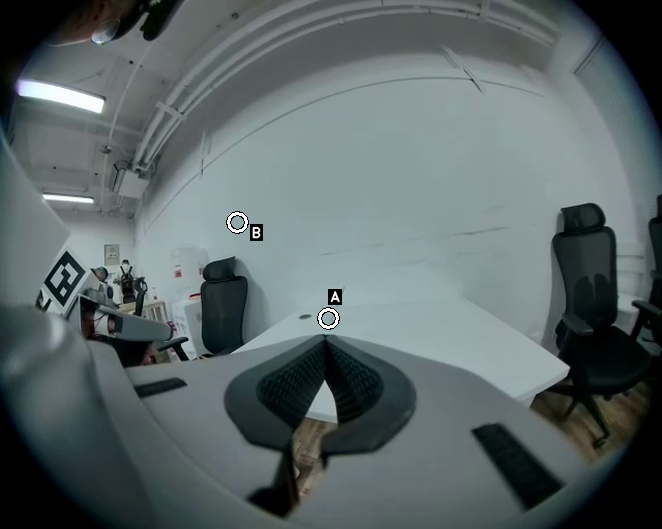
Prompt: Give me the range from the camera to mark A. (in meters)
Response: About 0.618 meters.

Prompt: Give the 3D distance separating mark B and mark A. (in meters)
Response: About 0.992 meters.

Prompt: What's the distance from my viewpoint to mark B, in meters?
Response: About 1.077 meters.

